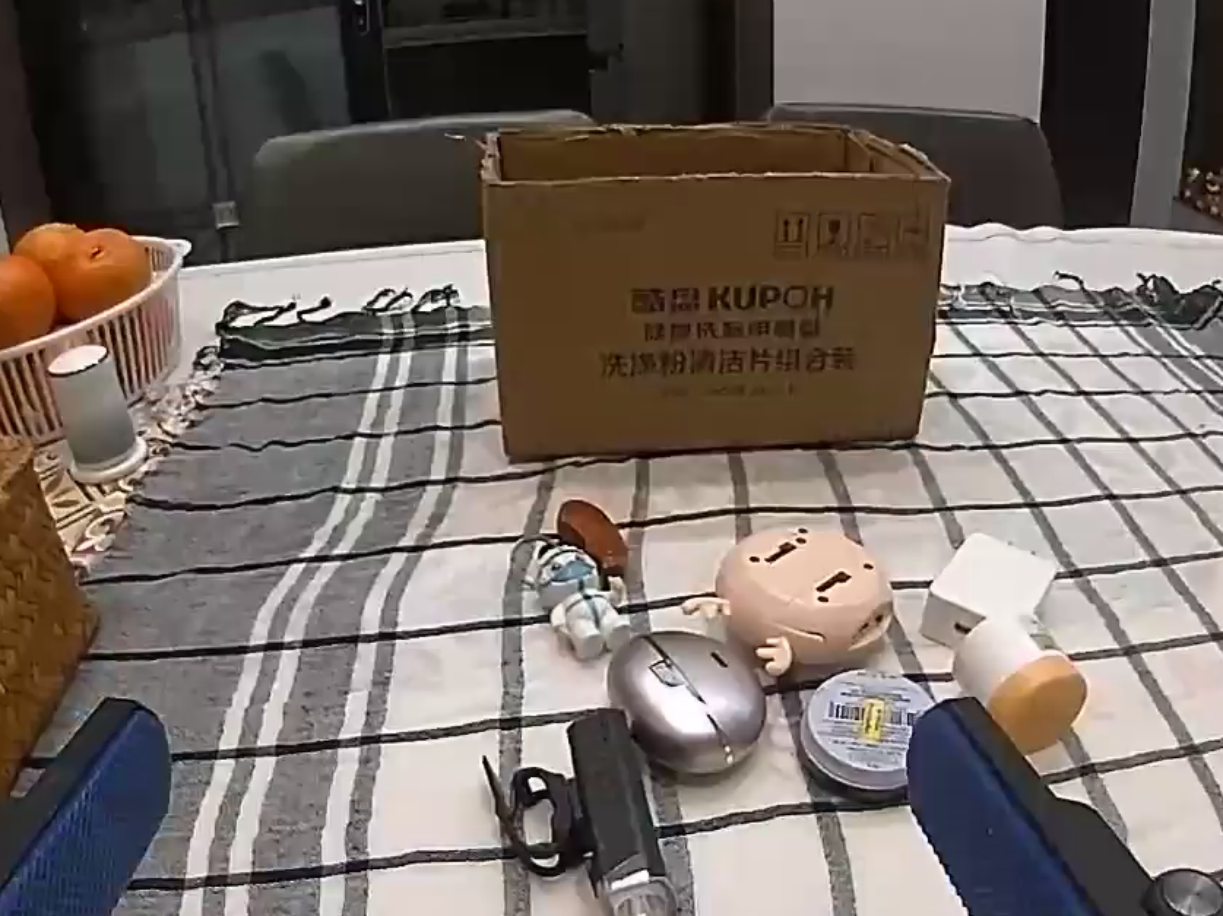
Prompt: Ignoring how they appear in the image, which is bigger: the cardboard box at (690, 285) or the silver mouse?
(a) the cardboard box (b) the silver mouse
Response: a

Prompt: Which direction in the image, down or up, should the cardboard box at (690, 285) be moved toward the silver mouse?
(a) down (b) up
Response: a

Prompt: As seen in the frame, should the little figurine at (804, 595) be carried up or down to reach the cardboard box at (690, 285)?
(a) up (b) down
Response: a

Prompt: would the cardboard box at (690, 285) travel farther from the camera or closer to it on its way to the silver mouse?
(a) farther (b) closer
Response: b

